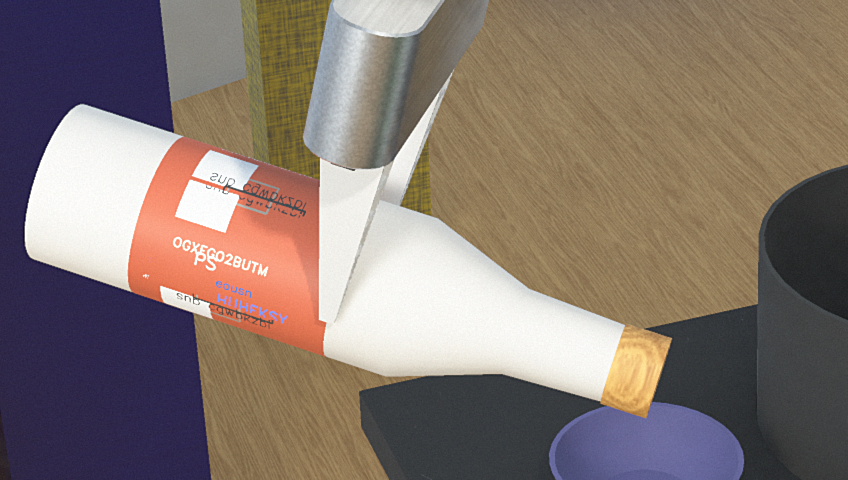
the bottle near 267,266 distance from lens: 0.80 meters
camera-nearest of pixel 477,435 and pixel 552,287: pixel 477,435
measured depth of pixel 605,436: 1.26 meters
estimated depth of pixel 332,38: 0.70 meters
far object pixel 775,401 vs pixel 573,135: pixel 573,135
